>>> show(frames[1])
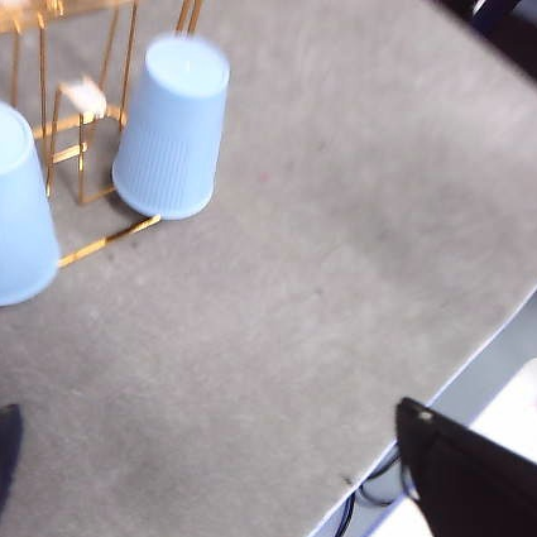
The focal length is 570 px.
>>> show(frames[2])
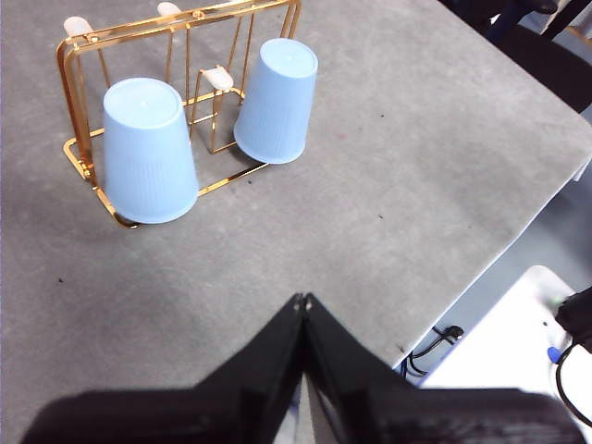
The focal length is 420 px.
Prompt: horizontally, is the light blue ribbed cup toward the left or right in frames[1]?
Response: left

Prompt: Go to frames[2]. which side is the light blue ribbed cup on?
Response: left

